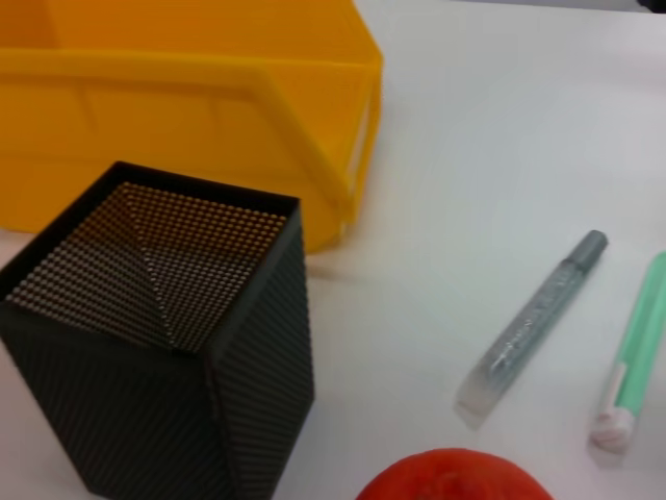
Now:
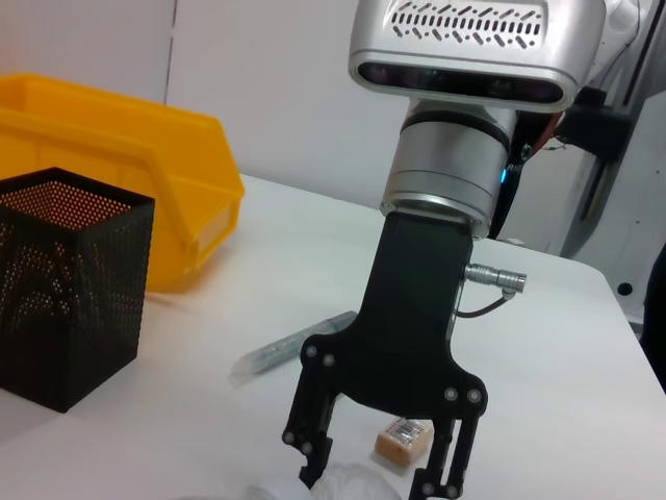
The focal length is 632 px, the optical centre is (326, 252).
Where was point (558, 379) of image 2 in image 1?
out of view
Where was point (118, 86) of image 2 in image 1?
out of view
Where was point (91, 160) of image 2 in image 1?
[166, 101]
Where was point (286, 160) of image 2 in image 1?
out of view
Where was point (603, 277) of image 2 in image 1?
out of view
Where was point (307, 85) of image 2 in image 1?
out of view
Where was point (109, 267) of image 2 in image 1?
[260, 349]
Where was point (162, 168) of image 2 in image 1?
[279, 93]
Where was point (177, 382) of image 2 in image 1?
[385, 437]
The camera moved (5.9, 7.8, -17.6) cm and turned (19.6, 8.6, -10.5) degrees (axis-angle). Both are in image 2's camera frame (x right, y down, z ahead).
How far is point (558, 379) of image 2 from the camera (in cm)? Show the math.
Same point in image 1: out of view, so can't triangulate
Estimated depth ≈ 50.1 cm
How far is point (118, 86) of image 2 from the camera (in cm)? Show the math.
Same point in image 1: out of view, so can't triangulate
Estimated depth ≈ 77.8 cm
